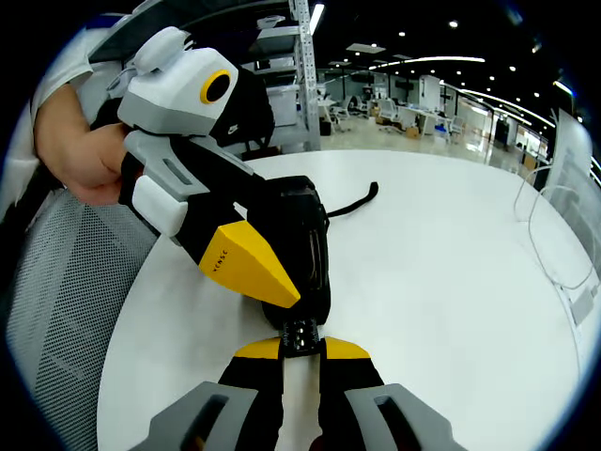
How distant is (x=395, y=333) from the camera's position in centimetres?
12.5

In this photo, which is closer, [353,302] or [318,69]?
[353,302]

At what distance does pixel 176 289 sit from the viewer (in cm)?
16.9

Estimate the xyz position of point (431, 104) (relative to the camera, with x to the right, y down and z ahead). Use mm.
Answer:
(3282, -3438, 3428)

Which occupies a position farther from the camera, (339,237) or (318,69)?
(318,69)

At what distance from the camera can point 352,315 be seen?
0.463ft

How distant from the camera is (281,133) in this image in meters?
0.96

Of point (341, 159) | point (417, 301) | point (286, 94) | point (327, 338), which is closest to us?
point (327, 338)

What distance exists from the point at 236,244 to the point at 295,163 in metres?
0.34

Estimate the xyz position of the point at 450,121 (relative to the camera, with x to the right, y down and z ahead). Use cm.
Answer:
(339.4, -271.0, 304.8)

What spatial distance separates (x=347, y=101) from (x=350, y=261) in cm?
546.3

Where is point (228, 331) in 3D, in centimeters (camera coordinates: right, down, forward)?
(-5.9, 7.3, 13.7)

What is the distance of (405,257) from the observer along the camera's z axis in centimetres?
17.8

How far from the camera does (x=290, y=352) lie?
0.357 ft

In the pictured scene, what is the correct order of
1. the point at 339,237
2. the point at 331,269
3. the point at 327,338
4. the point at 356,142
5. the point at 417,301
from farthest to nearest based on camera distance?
the point at 356,142, the point at 339,237, the point at 331,269, the point at 417,301, the point at 327,338

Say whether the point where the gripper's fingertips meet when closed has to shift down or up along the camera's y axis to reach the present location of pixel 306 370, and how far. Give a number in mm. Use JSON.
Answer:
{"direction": "down", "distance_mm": 26}

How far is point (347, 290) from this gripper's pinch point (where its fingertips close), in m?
0.05

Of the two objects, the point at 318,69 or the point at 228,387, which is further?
the point at 318,69

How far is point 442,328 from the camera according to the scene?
11.8 cm

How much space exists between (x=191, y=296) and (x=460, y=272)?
268 millimetres

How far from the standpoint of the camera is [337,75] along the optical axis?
388.5cm

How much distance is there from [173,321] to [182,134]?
15.5 cm

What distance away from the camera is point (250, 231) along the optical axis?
9.7 centimetres

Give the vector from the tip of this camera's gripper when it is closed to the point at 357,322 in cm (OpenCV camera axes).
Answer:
(3.6, 0.1, 1.1)

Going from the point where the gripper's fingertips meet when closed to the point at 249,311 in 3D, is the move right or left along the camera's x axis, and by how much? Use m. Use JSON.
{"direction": "left", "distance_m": 0.048}

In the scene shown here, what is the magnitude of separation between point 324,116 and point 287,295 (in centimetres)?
436.1

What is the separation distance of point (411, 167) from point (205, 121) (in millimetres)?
384
